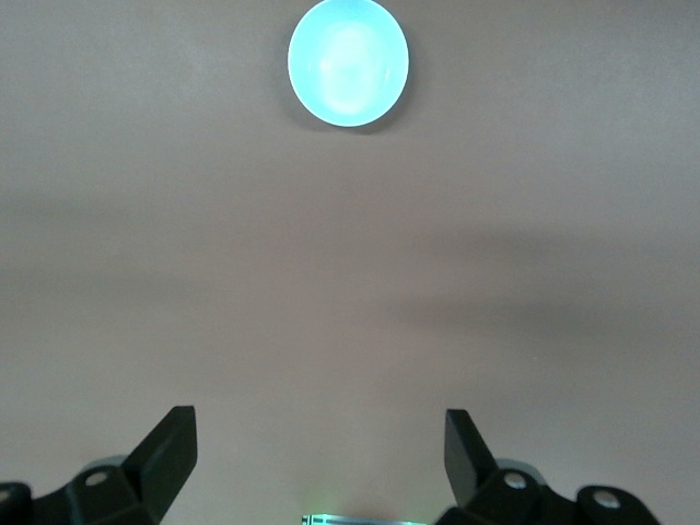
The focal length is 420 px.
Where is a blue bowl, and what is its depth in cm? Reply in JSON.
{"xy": [347, 61], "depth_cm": 45.4}
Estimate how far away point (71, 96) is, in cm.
47.2
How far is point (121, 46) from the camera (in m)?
0.457
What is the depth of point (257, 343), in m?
0.550
